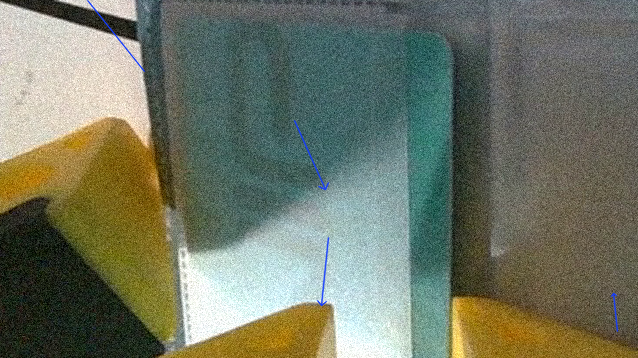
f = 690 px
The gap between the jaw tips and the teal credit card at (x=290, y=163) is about 3.0 cm.
